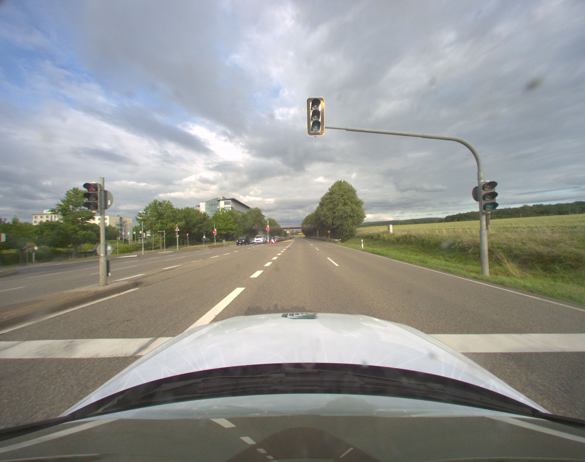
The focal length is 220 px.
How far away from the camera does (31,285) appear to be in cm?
870

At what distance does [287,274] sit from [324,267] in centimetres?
244

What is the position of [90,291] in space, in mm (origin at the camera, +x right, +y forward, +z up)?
(-5668, 6016, -1664)

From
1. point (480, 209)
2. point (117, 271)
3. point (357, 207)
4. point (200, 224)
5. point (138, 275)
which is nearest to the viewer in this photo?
point (480, 209)

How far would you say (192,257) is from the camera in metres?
18.7

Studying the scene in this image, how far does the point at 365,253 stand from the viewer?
17016 mm

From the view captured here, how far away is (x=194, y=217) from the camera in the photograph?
5565cm

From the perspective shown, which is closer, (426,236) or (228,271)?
(228,271)

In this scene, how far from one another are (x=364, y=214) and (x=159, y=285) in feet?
141

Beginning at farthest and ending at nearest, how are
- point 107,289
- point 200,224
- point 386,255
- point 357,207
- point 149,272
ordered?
1. point 200,224
2. point 357,207
3. point 386,255
4. point 149,272
5. point 107,289

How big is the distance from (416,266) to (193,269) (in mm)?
10556

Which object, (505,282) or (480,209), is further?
(480,209)

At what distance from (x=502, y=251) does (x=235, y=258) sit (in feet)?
50.2

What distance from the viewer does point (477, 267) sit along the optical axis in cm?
956

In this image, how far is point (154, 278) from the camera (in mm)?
8493

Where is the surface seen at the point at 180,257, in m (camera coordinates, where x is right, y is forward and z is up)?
(-10.48, 19.80, -2.47)

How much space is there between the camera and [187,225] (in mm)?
53723

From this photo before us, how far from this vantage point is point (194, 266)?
39.0 feet

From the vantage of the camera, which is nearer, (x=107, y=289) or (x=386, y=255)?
(x=107, y=289)

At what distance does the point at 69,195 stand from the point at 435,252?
56608 mm

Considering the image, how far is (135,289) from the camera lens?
6.58 meters

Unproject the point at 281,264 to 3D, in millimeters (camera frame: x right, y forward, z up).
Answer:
(-780, 11400, -1813)

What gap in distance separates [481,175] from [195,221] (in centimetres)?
5589
